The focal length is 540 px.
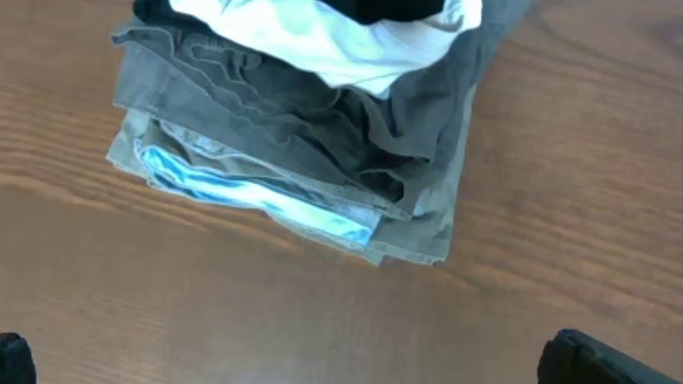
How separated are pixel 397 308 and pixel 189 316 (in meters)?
0.161

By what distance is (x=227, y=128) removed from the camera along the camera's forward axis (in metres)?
0.390

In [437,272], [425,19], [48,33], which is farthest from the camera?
[48,33]

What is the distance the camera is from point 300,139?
38.7cm

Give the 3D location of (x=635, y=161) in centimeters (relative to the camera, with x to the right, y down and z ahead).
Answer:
(23.6, -2.5, 45.5)

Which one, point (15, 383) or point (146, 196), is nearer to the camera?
point (15, 383)

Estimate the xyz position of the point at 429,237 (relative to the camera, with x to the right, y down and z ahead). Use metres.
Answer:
(0.065, 0.034, 0.419)

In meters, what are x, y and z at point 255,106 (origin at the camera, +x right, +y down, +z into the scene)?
(-0.065, -0.064, 0.396)

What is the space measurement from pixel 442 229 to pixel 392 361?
0.106 metres

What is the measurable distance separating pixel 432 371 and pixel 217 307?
0.169 meters

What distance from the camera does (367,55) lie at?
360mm

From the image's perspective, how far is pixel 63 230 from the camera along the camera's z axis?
0.430 meters

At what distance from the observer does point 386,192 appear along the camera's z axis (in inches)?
14.09

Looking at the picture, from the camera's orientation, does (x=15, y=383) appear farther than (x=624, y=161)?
No

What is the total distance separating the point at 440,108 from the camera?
37.8 cm

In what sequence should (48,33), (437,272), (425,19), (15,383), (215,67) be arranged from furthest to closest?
1. (48,33)
2. (437,272)
3. (215,67)
4. (425,19)
5. (15,383)

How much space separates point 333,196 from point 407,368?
13.9 centimetres

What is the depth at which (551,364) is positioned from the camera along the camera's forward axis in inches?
3.84

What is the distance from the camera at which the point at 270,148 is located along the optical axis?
0.390 meters

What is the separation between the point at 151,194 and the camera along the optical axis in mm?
440

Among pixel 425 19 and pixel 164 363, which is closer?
pixel 425 19

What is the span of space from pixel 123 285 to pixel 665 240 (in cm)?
42.5

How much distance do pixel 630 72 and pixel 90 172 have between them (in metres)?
0.471
